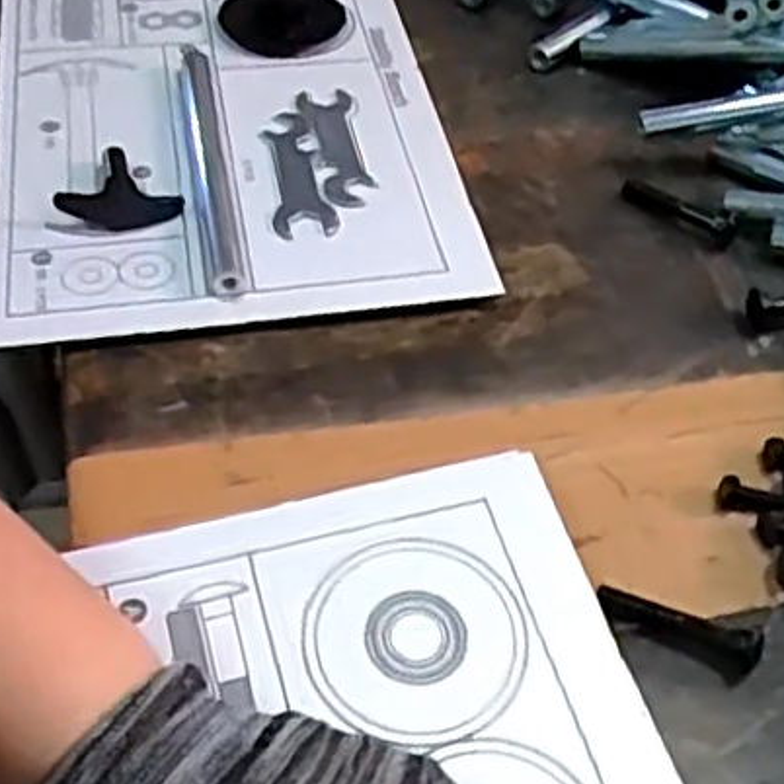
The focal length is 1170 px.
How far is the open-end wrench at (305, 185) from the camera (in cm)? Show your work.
Opposite edges: (281, 116), (292, 239)
True span across the view ~ 6.0 cm
Span in pixels = sqrt((292 - 281)**2 + (239 - 116)**2) = 123 px
Distance = focal length * true span / span in pixels = 1170 * 6.0 / 123 = 57.1 cm
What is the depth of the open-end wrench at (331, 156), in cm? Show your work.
Opposite edges: (310, 94), (341, 207)
True span across the view ~ 5.9 cm
Span in pixels = sqrt((341 - 310)**2 + (207 - 94)**2) = 117 px
Distance = focal length * true span / span in pixels = 1170 * 5.9 / 117 = 59.0 cm
